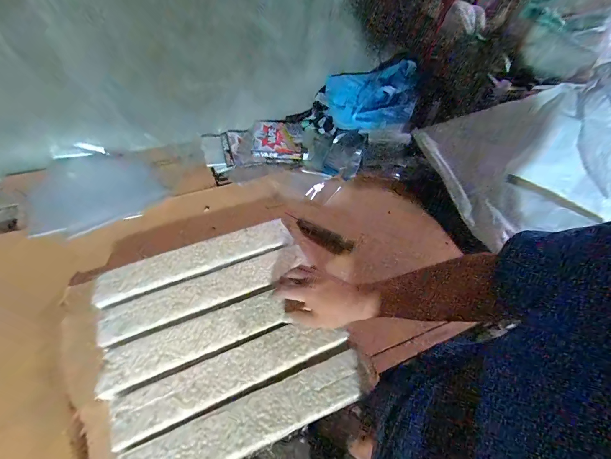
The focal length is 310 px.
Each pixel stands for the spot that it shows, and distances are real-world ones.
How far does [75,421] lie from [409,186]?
0.79 m

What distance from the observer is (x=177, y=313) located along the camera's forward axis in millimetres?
525

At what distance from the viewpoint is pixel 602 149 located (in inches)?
25.89

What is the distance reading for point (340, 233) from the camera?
29.08 inches

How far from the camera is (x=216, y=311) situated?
530 millimetres

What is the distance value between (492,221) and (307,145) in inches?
19.75

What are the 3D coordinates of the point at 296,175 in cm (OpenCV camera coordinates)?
(-2.5, -14.2, 81.1)

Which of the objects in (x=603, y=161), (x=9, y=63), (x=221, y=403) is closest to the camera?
(x=221, y=403)

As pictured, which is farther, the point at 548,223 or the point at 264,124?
the point at 264,124

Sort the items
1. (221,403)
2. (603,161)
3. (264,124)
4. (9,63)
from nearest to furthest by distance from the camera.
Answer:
(221,403) → (9,63) → (603,161) → (264,124)

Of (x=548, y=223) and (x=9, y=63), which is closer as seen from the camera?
(x=9, y=63)

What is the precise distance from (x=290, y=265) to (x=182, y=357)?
0.783 feet

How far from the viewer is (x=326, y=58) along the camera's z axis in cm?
84.0

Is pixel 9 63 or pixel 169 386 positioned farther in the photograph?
pixel 9 63

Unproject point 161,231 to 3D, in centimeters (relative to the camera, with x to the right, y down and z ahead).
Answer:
(-33.0, 0.5, 70.5)

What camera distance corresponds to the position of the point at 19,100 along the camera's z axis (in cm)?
64.7

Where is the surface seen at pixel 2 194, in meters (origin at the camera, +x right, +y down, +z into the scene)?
(-0.740, -0.086, 0.753)

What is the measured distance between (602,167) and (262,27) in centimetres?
80.9

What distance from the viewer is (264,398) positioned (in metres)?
0.46

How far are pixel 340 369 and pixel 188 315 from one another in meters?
0.27

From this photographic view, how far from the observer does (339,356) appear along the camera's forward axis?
0.51 meters

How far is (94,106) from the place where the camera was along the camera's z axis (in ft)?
2.31

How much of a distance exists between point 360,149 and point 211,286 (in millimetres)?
506
